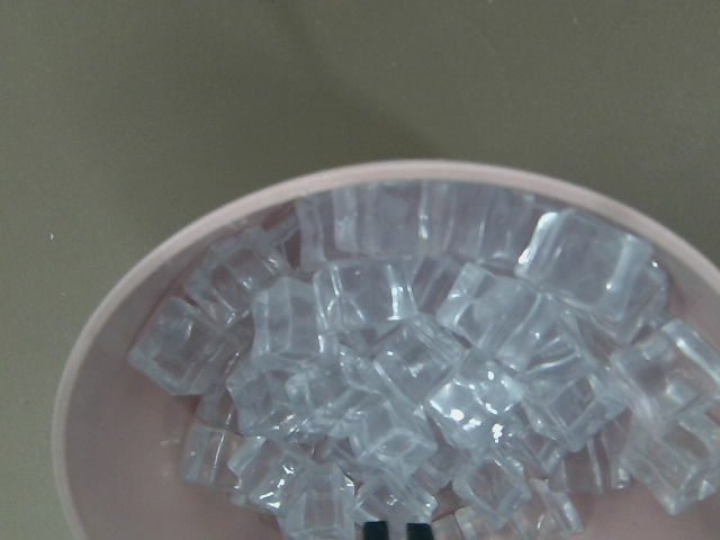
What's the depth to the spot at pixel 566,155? 0.201 m
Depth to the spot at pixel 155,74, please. 0.195 m
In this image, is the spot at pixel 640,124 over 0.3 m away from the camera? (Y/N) N
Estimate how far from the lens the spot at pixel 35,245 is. 0.226 m
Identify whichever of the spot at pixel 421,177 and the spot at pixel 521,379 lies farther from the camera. the spot at pixel 521,379
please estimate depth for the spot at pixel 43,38 0.192 m
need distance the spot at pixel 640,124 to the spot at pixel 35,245 0.251 m
